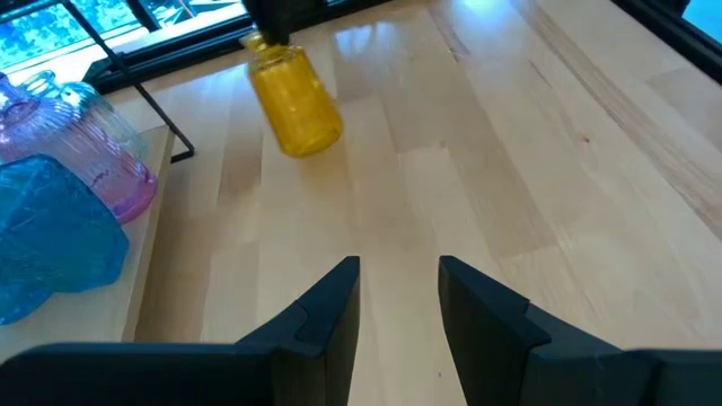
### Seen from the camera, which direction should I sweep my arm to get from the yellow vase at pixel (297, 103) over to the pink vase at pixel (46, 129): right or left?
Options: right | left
left

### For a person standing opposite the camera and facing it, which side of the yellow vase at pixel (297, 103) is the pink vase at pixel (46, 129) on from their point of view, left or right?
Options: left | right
right

